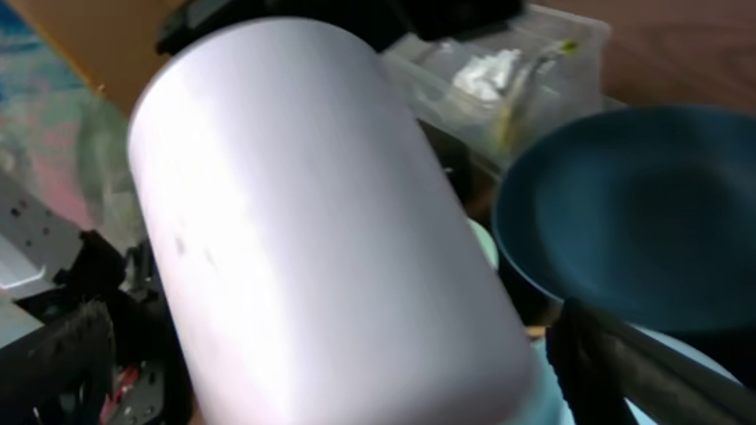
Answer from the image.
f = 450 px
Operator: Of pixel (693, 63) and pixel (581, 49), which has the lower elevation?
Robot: pixel (693, 63)
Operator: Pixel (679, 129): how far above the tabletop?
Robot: ~0.034 meters
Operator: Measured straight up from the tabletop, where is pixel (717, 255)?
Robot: ~0.000 meters
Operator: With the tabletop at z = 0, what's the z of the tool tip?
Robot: ~0.261 meters
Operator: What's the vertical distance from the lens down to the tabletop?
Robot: ~0.338 meters
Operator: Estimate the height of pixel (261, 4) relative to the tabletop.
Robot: ~0.300 meters
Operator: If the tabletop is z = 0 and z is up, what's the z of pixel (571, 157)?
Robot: ~0.027 meters
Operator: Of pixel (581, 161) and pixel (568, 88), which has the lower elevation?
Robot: pixel (581, 161)
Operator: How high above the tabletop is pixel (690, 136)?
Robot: ~0.030 meters
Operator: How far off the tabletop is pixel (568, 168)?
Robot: ~0.022 meters
